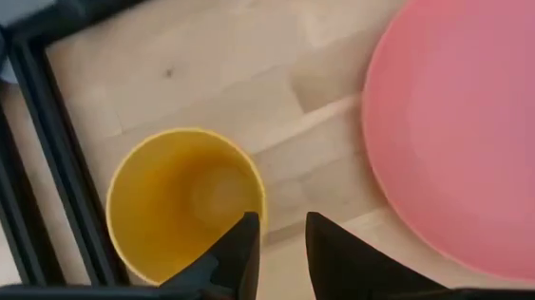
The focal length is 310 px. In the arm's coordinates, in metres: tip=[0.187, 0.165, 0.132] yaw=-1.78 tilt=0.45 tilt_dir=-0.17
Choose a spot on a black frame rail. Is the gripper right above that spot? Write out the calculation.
Black frame rail: at (51, 162)
Where the gripper would land: (270, 214)
Error right in the picture ~ -0.169 m
Error up in the picture ~ 0.041 m
Picture right, in the arm's axes = (cos(yaw), sin(yaw)) = (cos(-1.78), sin(-1.78)) = (-0.208, -0.978)
Picture up, in the arm's axes = (-sin(yaw), cos(yaw)) = (0.978, -0.208)
Move = error right * picture right + error up * picture up = -0.169 * (-0.208, -0.978) + 0.041 * (0.978, -0.208) = (0.075, 0.157) m
New position = tip + move = (0.187, 0.165) + (0.075, 0.157) = (0.262, 0.322) m
Distance to move = sqrt(0.075**2 + 0.157**2) = 0.174 m
Lined up (within 0.02 m)? 0.174 >= 0.02, so no
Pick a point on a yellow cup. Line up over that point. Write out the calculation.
Yellow cup: at (184, 201)
Where the gripper would land: (270, 214)
Error right in the picture ~ -0.062 m
Error up in the picture ~ 0.010 m
Picture right, in the arm's axes = (cos(yaw), sin(yaw)) = (cos(-1.78), sin(-1.78)) = (-0.208, -0.978)
Picture up, in the arm's axes = (-sin(yaw), cos(yaw)) = (0.978, -0.208)
Move = error right * picture right + error up * picture up = -0.062 * (-0.208, -0.978) + 0.010 * (0.978, -0.208) = (0.023, 0.059) m
New position = tip + move = (0.187, 0.165) + (0.023, 0.059) = (0.210, 0.224) m
Distance to move = sqrt(0.023**2 + 0.059**2) = 0.063 m
Lined up already (within 0.02 m)? 0.063 >= 0.02, so no
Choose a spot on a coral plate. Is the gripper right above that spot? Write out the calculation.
Coral plate: at (469, 133)
Where the gripper would land: (270, 214)
Error right in the picture ~ 0.156 m
Error up in the picture ~ 0.063 m
Picture right, in the arm's axes = (cos(yaw), sin(yaw)) = (cos(-1.78), sin(-1.78)) = (-0.208, -0.978)
Picture up, in the arm's axes = (-sin(yaw), cos(yaw)) = (0.978, -0.208)
Move = error right * picture right + error up * picture up = 0.156 * (-0.208, -0.978) + 0.063 * (0.978, -0.208) = (0.029, -0.166) m
New position = tip + move = (0.187, 0.165) + (0.029, -0.166) = (0.216, -0.001) m
Distance to move = sqrt(0.029**2 + (-0.166)**2) = 0.169 m
Lined up (within 0.02 m)? 0.169 >= 0.02, so no
